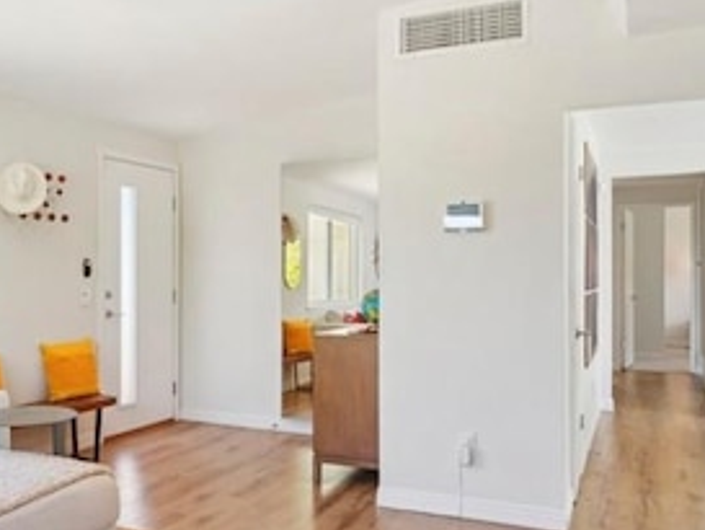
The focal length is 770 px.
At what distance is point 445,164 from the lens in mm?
4016

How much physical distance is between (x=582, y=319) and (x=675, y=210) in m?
6.40

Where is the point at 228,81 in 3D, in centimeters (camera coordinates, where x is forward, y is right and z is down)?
(494, -83, -119)

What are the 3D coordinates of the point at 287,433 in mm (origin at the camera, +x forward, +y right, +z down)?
(5712, -509, 1256)

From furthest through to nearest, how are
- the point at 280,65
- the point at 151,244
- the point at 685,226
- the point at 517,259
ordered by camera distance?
the point at 685,226, the point at 151,244, the point at 280,65, the point at 517,259

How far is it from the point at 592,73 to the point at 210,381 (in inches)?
142

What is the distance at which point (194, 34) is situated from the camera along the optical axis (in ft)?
13.5

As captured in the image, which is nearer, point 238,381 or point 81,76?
point 81,76

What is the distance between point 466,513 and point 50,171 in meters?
3.25

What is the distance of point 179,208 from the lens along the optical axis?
608cm

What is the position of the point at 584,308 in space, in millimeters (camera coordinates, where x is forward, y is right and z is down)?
(5012, 1370, 273)

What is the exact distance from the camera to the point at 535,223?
12.7ft

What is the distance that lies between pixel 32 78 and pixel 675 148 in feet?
16.9

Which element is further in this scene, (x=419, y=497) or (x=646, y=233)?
(x=646, y=233)

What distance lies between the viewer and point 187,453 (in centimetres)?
498

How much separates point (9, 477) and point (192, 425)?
11.1 feet

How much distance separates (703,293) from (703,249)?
44cm

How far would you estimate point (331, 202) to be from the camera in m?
8.38

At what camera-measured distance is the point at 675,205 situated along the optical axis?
10.3 metres

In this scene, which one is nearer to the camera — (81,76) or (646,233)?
(81,76)

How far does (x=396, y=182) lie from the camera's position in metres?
4.08

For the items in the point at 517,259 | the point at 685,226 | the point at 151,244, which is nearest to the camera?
the point at 517,259

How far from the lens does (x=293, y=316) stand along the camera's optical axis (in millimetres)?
7497
